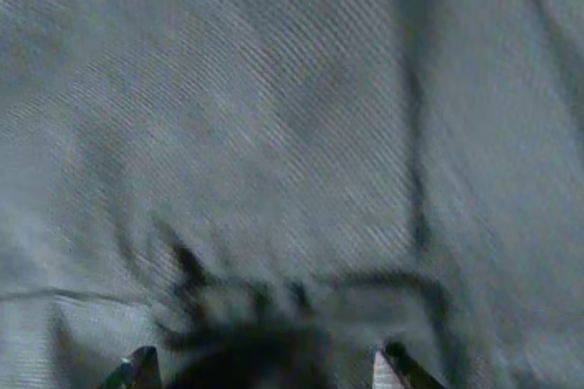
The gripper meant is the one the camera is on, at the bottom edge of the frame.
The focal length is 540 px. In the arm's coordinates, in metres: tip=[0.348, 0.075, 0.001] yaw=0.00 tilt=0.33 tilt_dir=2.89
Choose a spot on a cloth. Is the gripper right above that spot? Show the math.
Cloth: pixel (260, 126)
Going straight down, the gripper lands at: (303, 324)
Gap right in the picture ~ -0.009 m
Gap up in the picture ~ 0.041 m
Picture right, in the arm's axes = (cos(yaw), sin(yaw)) = (cos(0.00), sin(0.00)) = (1.000, 0.000)
Picture up, in the arm's axes = (-sin(yaw), cos(yaw)) = (0.000, 1.000)
Move = gap right * picture right + gap up * picture up = -0.009 * (1.000, 0.000) + 0.041 * (0.000, 1.000) = (-0.009, 0.041) m
Goal = tip + move = (0.348, 0.075) + (-0.009, 0.041) = (0.339, 0.116) m
Distance to move = sqrt((-0.009)**2 + 0.041**2) = 0.042 m
Lined up (within 0.02 m)? 0.042 >= 0.02, so no
